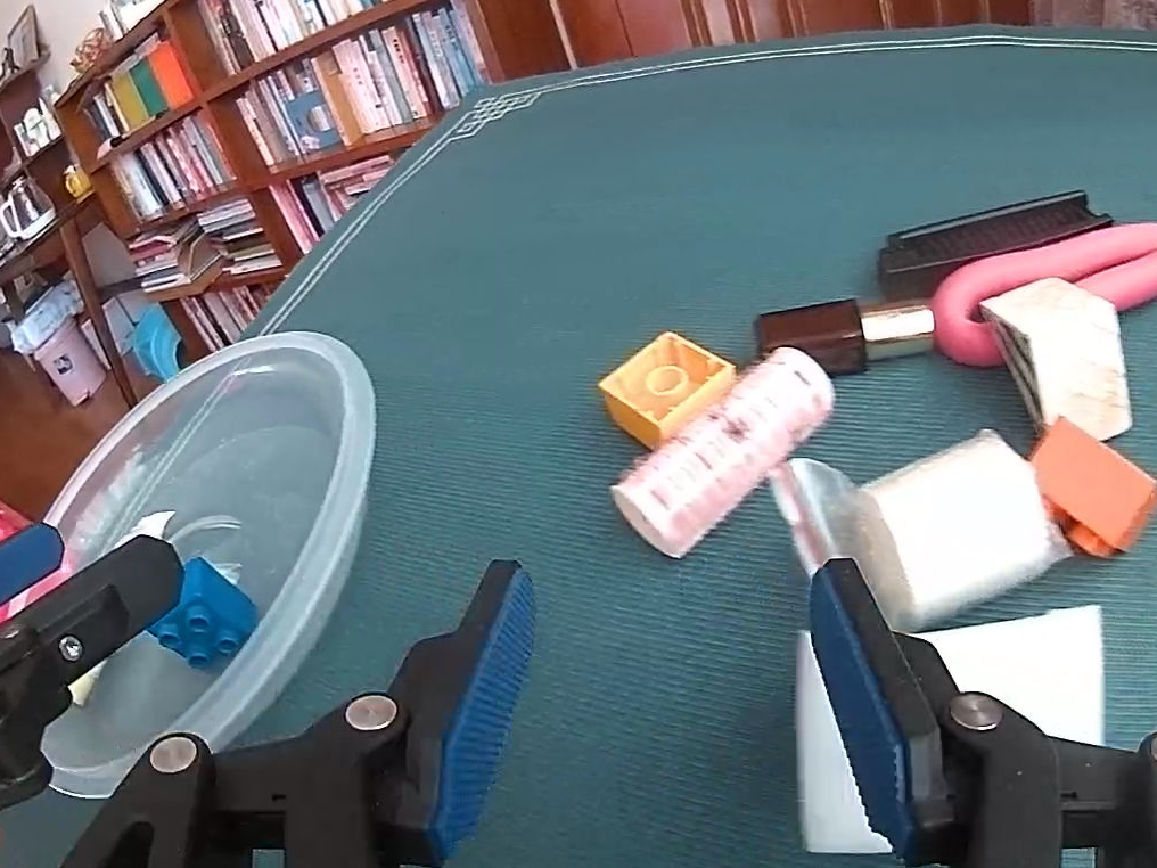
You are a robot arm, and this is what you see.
From the pink patterned cylinder, is the white wedge-shaped sponge down or up in the frame?
=> down
Is the pink patterned cylinder thinner than 1 cm in width?
=> no
Relative to the photo, should the white wedge-shaped sponge be pushed down or up so it arrives at the black comb?
=> up
From the camera's view, to reach the yellow brick at [664, 386], which way must the white wedge-shaped sponge travel horizontally?
=> left
